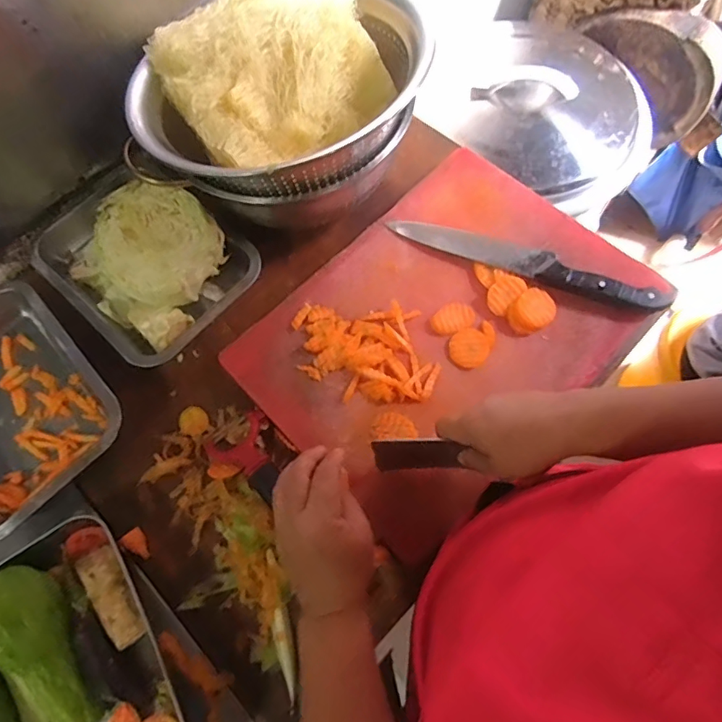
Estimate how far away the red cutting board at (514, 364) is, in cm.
52.5
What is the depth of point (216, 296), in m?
0.51
